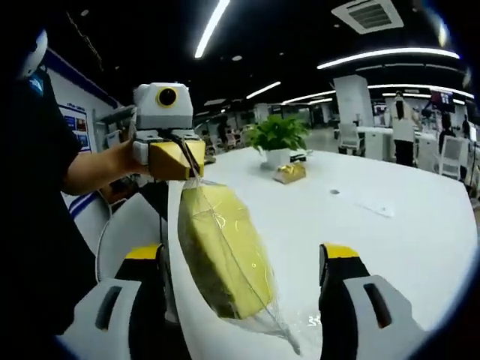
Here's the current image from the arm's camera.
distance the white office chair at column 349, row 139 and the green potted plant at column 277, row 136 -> 276.6 centimeters
